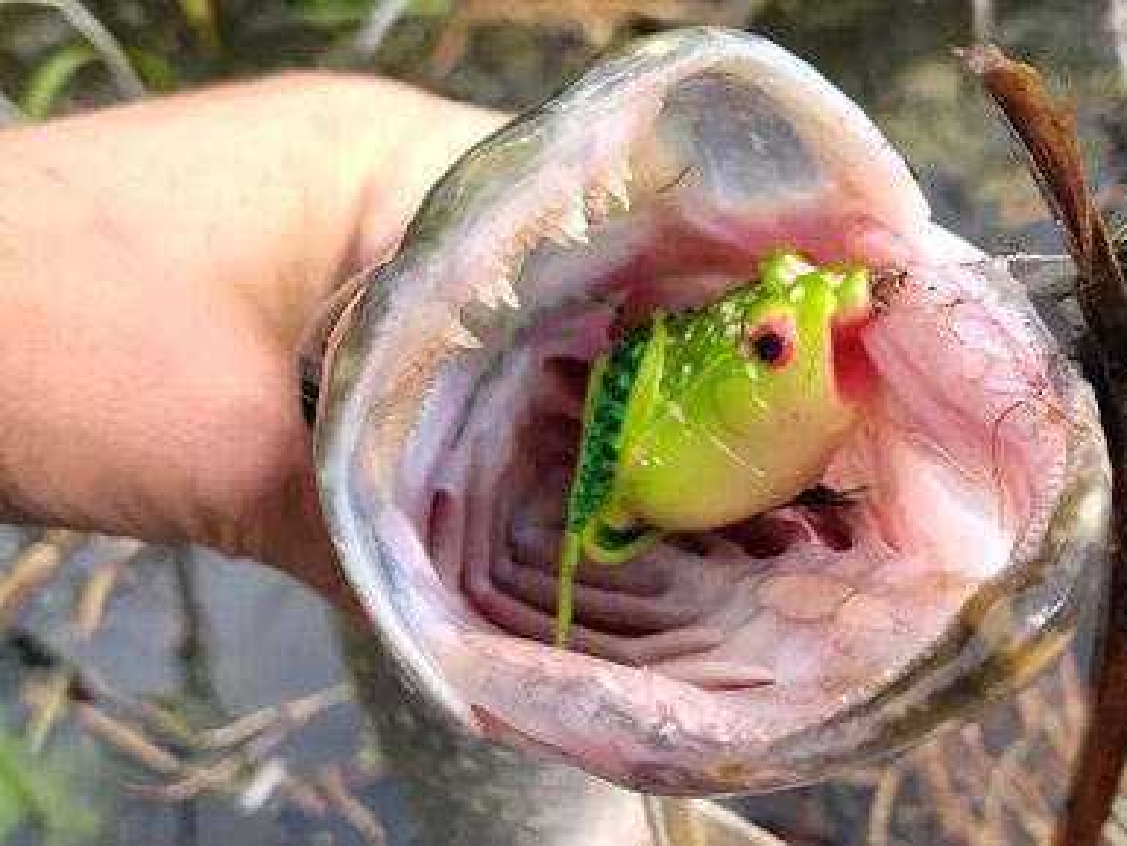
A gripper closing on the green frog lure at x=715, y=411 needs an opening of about 2.7 centimeters.
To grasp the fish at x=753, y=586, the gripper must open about 9.1 centimeters.
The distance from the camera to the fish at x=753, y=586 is 42.5 centimeters.
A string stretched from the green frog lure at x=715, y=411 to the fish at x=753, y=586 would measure 2.7 centimeters.
